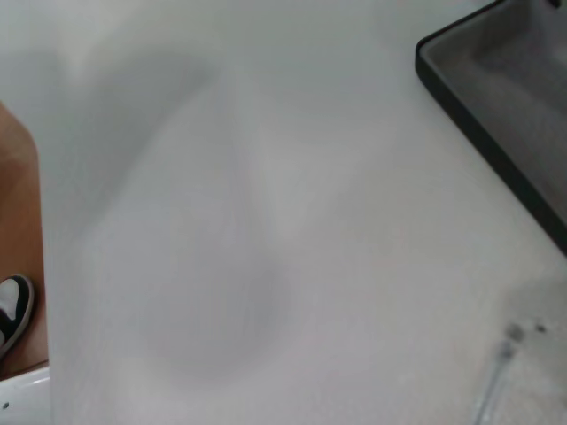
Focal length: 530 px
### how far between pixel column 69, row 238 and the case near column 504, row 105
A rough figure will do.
0.20 m

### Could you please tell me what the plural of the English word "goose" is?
Geese

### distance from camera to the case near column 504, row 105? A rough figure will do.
Close to 0.23 m.

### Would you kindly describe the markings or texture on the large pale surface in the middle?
It looks smooth and plain, with soft, blurry grey shadows across it.

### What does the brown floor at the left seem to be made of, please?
Wood or a wood-like material

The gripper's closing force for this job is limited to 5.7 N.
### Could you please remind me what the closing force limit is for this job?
The closing force is limited to 5.7 N.

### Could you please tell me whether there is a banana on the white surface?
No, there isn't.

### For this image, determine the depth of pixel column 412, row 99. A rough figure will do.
Estimated at 0.24 m.

